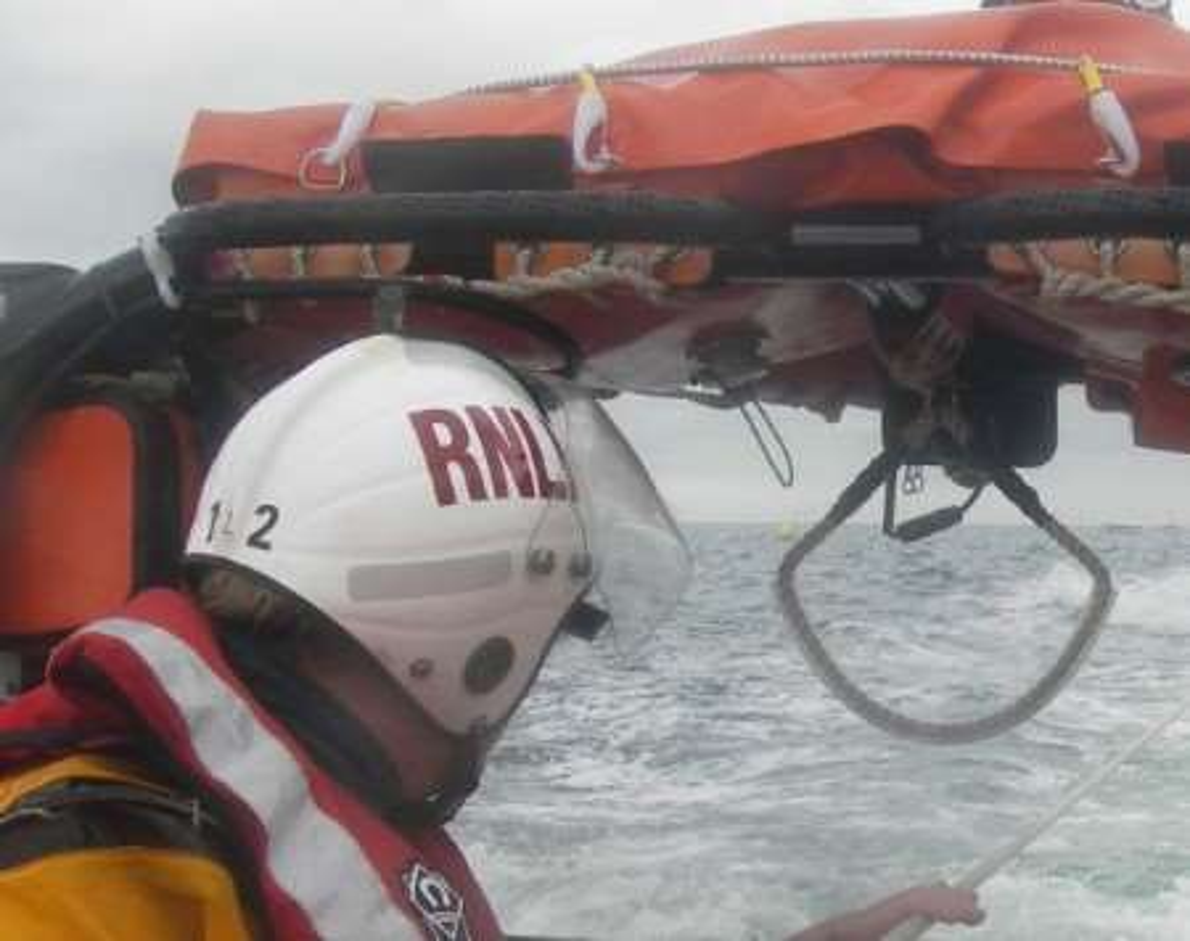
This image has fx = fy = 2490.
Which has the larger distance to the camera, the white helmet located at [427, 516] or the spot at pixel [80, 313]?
The spot at pixel [80, 313] is further away.

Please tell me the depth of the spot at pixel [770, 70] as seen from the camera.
It's roughly 2.01 m from the lens.

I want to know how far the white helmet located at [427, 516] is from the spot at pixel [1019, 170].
0.53 m

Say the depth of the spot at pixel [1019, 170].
It's about 1.90 m away.

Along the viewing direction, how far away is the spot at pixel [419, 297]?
2.01 m from the camera.

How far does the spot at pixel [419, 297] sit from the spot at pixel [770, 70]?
Just about 0.34 m.

